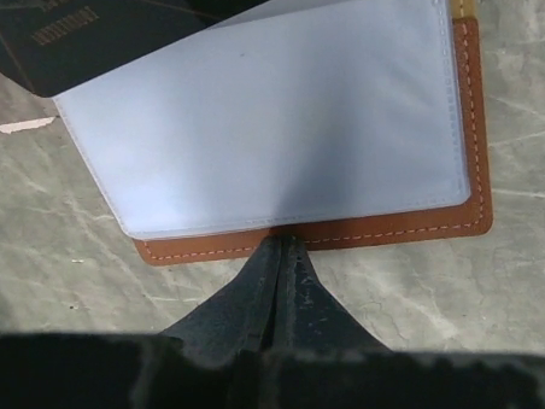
Prompt: If I'm looking through this camera, how far away is the point at (245, 38) in cm? Roughly is fine. Number only.
Response: 11

Prompt: If I'm looking through this camera, how far away is the point at (298, 258) in cm? Roughly is fine. Number only.
Response: 12

Prompt: If I'm looking through this camera, how far away is the point at (262, 62) in cm? Roughly is fine. Number only.
Response: 12

Prompt: If I'm looking through this camera, how far away is the point at (118, 59) in cm? Roughly is fine. Number only.
Response: 11

Prompt: If I'm looking through this camera, how far away is the point at (244, 10) in cm? Roughly is fine. Number only.
Response: 10

Prompt: If I'm looking through this camera, how far away is the point at (105, 138) in cm? Roughly is fine. Number only.
Response: 14

Prompt: What depth would a depth sensor at the camera report for the point at (182, 311) in cm? Roughly is fine. Number only.
Response: 18

Prompt: Estimate the distance that separates the point at (298, 258) and the point at (244, 10). (Unit: cm) Roughly is fine. Number only.
Response: 6

